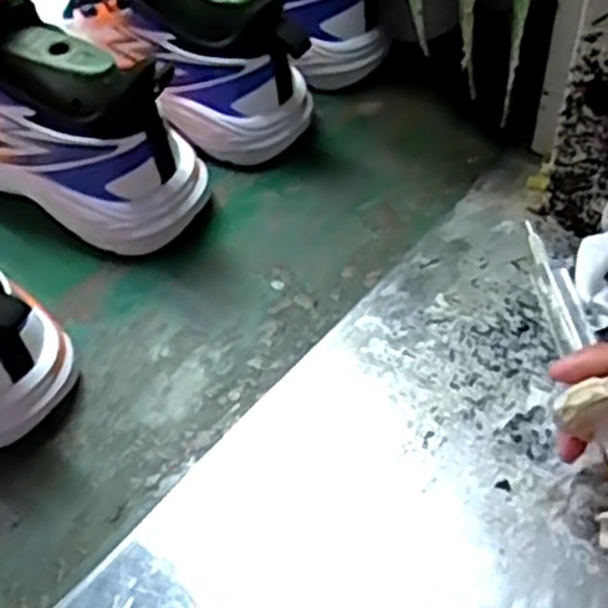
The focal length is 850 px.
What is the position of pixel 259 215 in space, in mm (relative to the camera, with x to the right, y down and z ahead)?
(-29, -57, 545)

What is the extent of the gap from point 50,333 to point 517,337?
0.812 feet

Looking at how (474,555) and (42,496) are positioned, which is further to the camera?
(42,496)

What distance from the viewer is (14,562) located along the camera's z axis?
1.386ft

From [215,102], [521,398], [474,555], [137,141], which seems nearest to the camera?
[474,555]

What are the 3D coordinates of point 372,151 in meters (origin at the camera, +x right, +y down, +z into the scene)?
(0.046, -0.103, 0.567)

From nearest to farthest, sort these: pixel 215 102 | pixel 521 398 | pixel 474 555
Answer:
pixel 474 555 → pixel 521 398 → pixel 215 102

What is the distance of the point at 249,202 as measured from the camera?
55.5 cm

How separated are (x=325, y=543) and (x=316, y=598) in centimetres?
2.4

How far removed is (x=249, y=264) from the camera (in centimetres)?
52.1

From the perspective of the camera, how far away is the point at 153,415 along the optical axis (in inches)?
18.27

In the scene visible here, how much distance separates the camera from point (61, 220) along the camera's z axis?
1.772 feet

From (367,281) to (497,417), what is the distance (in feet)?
0.433

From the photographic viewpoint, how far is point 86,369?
19.18 inches

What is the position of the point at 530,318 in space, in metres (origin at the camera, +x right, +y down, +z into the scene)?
(0.120, 0.008, 0.445)

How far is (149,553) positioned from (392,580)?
11.0 centimetres

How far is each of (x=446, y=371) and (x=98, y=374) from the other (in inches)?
7.68

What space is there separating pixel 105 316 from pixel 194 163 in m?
0.108

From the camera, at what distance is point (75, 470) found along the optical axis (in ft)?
1.474

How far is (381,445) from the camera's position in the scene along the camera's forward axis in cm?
40.9

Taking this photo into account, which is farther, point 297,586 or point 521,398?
point 521,398

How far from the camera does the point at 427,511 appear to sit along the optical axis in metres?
0.388
